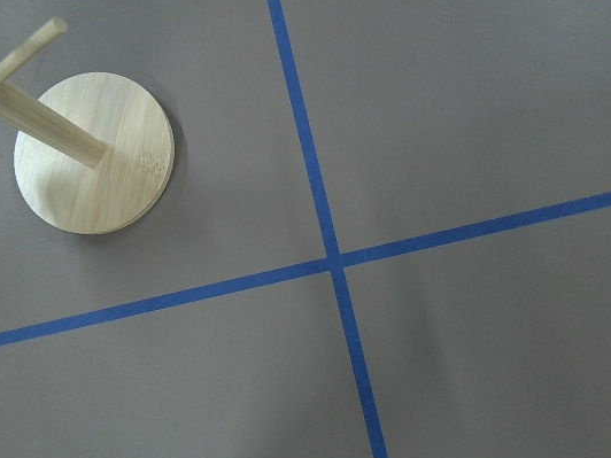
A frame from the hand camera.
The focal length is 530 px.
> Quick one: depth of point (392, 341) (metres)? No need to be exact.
0.39m.
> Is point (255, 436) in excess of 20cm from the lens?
yes
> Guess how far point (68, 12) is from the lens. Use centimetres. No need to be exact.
Point (68, 12) sits about 44cm away.
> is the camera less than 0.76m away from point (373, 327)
yes
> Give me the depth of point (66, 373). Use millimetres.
Close to 403mm.
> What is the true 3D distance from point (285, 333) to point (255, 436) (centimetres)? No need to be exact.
Around 8cm.
